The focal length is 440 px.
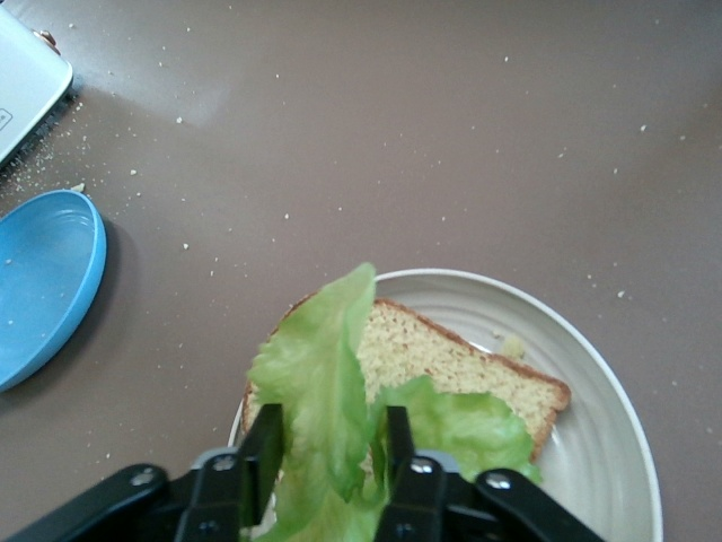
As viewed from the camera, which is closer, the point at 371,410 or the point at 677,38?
the point at 371,410

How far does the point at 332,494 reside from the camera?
14.1cm

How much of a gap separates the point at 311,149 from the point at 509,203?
0.167 metres

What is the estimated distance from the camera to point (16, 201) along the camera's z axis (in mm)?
490

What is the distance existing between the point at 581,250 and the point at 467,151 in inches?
4.06

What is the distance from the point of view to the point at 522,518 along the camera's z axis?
0.310ft

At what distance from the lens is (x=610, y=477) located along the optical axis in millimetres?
180

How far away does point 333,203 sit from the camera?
1.051 feet

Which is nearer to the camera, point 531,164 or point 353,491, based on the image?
point 353,491

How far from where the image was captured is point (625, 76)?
280 mm

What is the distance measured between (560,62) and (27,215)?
0.491 metres

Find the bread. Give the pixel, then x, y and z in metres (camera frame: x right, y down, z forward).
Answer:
[463,374], at (0.047, 0.048, 0.206)

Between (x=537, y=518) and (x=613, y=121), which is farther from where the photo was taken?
(x=613, y=121)

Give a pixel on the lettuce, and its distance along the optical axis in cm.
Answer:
(320,374), 14.8 cm

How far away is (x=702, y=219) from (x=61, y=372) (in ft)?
1.462

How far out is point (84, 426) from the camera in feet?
1.018

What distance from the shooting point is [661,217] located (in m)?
0.233

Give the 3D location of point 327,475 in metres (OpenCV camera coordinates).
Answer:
(-0.012, 0.066, 0.141)

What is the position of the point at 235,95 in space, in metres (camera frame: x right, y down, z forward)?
(-0.127, -0.175, 0.428)
